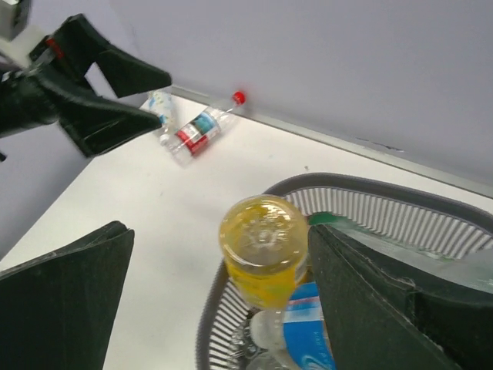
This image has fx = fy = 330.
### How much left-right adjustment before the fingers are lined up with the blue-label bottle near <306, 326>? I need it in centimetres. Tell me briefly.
Close to 5.3 centimeters right.

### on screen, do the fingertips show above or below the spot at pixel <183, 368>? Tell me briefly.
The fingertips appear above the spot at pixel <183, 368> in the image.

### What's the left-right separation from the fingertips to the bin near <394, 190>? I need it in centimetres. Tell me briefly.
It comes to 15.9 centimeters right.

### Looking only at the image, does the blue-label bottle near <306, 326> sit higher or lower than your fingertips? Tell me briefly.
In the image, the blue-label bottle near <306, 326> appears lower than the fingertips.

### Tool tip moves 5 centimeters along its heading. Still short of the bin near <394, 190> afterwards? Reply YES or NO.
YES.

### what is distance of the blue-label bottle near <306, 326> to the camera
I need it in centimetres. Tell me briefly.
Estimated at 20.3 centimeters.

